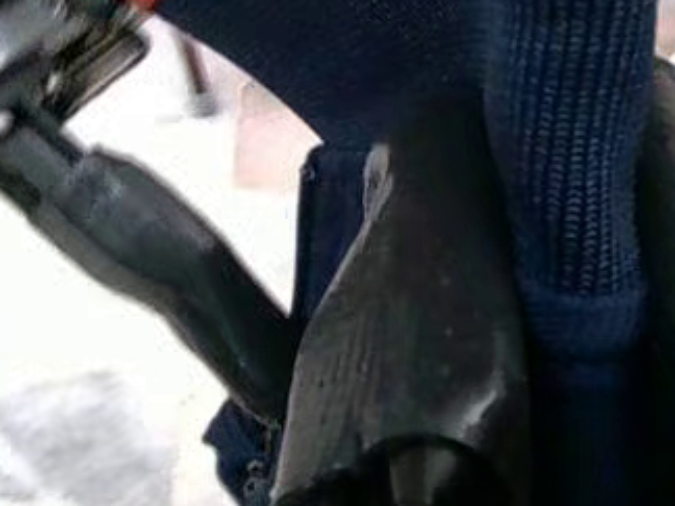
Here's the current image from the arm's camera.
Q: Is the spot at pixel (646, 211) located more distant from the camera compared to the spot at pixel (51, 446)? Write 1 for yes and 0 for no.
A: 0
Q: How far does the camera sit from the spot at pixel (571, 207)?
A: 5.9 cm
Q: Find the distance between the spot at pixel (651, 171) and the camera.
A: 6.5 cm
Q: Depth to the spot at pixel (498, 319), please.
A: 5.6 cm
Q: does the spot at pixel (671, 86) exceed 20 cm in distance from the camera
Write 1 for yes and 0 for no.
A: 0
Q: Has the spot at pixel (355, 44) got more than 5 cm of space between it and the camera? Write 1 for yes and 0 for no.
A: 1
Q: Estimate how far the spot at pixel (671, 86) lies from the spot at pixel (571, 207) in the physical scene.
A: 2.8 cm
